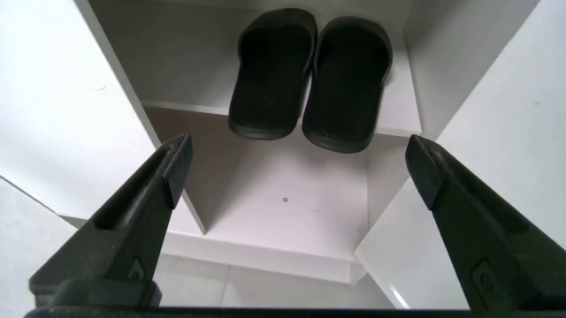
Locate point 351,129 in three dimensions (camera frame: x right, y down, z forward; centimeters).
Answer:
(6.5, -2.7, 27.0)

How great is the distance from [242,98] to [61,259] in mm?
234

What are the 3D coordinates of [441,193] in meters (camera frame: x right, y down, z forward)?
(0.055, 0.012, 0.099)

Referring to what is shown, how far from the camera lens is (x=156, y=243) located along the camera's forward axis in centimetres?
9.1

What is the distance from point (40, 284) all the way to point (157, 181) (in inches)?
1.56

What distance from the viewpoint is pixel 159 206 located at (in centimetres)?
9.3

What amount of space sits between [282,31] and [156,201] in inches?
10.26

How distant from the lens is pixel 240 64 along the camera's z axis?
0.300 metres

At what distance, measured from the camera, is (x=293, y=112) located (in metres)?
0.280

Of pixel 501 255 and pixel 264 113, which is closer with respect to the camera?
pixel 501 255

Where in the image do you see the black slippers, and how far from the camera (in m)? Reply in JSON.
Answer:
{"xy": [343, 88], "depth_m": 0.287}

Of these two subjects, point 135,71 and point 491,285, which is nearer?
point 491,285

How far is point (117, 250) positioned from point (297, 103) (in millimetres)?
237

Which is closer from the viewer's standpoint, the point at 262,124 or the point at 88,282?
the point at 88,282

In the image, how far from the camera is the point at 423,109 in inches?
11.22

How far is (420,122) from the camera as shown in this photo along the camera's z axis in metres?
0.287

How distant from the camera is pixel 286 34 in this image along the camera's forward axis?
0.303m

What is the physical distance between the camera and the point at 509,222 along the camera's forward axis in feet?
0.254
